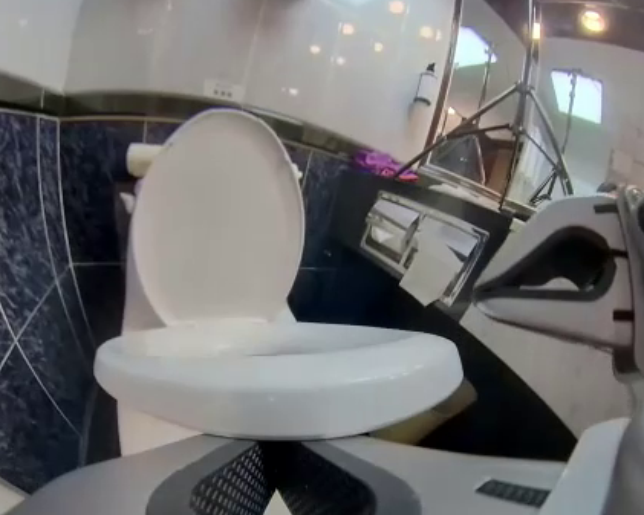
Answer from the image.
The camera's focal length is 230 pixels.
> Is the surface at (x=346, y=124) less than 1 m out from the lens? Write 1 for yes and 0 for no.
1
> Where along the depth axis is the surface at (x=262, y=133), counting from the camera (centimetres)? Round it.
44 cm from the camera.
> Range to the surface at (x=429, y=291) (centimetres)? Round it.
Maybe 50 cm.
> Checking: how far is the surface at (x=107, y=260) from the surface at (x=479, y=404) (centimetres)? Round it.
About 128 cm apart.
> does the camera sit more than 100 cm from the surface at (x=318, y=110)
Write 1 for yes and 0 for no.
0
